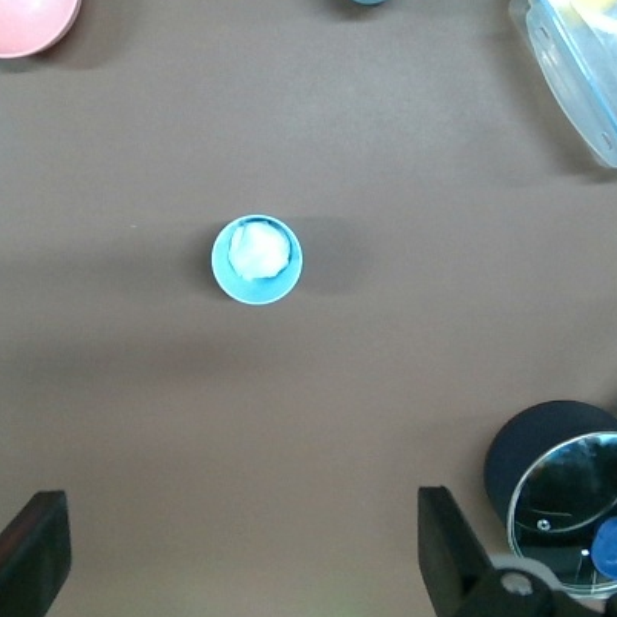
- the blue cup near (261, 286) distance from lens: 561 mm
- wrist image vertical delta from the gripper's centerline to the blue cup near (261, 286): Up by 8 mm
